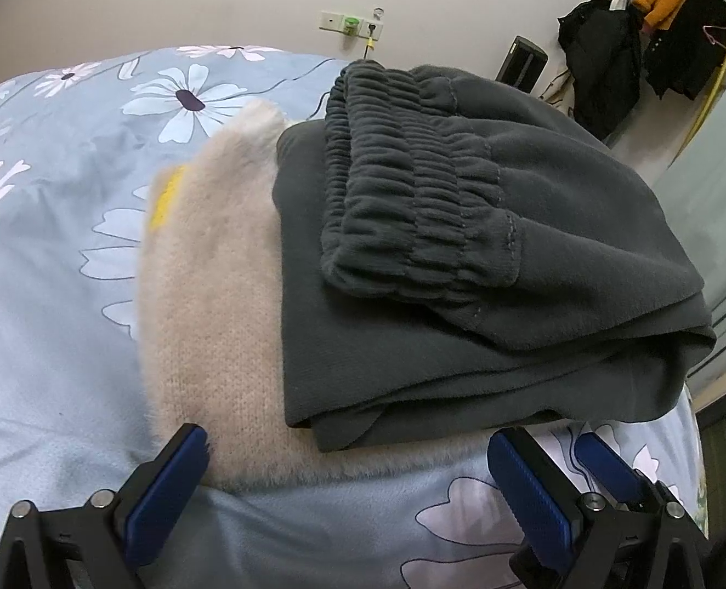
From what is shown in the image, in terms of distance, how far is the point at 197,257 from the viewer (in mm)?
115

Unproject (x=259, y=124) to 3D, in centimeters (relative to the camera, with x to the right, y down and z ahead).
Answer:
(-6.0, -10.4, 17.9)

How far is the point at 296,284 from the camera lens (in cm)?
10.5

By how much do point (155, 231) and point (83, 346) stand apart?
0.062m

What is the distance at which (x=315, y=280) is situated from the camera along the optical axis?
10.4 centimetres

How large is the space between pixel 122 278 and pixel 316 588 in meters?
0.166

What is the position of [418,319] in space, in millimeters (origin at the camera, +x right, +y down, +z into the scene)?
(17, 7, 101)

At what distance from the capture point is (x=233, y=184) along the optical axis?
146 millimetres

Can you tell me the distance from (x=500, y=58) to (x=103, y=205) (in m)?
1.529

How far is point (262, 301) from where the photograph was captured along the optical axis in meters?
0.112

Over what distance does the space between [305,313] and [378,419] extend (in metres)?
0.040

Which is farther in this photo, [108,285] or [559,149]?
[108,285]

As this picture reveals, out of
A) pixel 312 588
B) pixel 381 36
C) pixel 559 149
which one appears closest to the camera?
pixel 312 588

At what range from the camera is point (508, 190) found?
3.90 inches

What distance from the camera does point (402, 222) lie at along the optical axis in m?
0.090

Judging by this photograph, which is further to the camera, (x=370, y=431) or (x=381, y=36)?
(x=381, y=36)

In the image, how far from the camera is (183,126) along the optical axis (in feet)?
0.798
